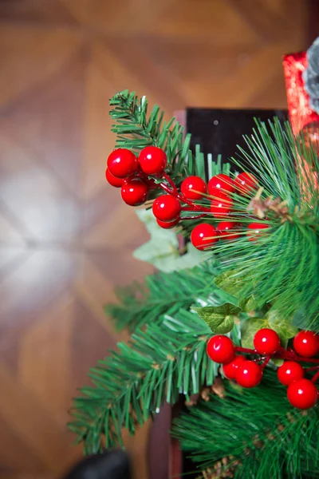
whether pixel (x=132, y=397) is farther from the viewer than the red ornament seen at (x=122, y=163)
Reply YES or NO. YES.
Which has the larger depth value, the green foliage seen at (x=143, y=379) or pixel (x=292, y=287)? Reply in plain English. That's the green foliage seen at (x=143, y=379).
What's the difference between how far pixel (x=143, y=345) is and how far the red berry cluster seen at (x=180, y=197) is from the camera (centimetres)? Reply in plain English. It's 6.3 cm deeper.
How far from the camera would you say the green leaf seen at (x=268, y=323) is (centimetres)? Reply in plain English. Roughly 30.9 cm from the viewpoint.
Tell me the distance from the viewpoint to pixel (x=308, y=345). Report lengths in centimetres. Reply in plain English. Around 29.8 cm.
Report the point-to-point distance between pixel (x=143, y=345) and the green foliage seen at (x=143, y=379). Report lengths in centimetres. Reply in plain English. They're about 1.7 cm apart.
